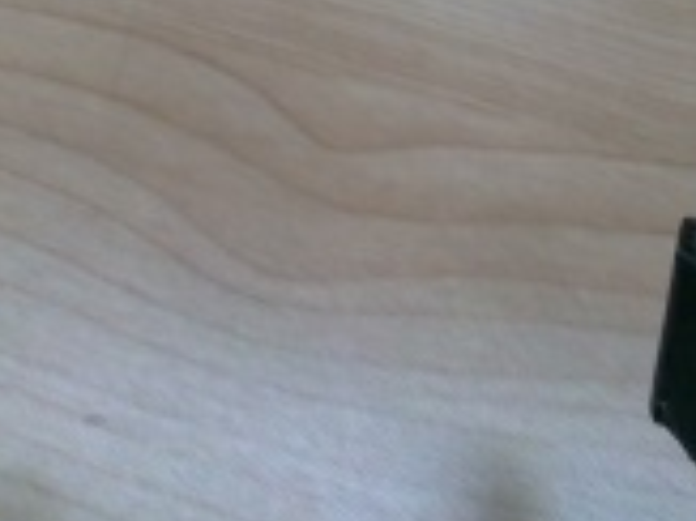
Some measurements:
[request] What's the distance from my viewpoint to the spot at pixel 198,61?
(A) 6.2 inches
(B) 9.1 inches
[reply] (A)
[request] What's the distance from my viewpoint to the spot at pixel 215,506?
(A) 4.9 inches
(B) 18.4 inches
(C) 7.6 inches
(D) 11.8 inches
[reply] (A)
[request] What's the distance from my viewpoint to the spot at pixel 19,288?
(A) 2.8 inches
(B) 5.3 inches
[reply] (B)
